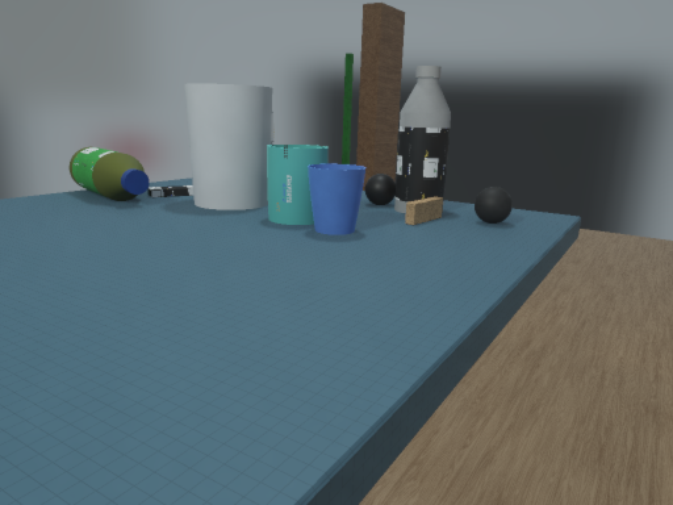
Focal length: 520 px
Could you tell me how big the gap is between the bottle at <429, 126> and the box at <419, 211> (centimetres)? 1.0
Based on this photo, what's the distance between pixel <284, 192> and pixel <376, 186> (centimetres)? 16.7
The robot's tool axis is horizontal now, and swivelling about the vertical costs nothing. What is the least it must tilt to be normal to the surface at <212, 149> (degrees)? 2
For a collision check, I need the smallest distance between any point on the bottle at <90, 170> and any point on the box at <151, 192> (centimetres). 1.5
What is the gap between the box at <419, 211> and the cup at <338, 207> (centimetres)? 6.6
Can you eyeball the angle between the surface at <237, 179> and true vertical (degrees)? 3
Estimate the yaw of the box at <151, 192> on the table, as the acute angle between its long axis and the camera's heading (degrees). 58
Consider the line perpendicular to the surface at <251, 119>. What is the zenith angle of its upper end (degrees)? 88
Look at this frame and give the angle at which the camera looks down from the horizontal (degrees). 15
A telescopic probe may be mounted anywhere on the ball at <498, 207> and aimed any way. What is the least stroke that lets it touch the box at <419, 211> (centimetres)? 3.8
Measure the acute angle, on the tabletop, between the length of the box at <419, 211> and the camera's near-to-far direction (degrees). 39
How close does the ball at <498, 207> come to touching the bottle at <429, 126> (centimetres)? 5.0
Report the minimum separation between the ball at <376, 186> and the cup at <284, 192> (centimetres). 10.0
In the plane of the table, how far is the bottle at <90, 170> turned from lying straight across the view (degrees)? 49
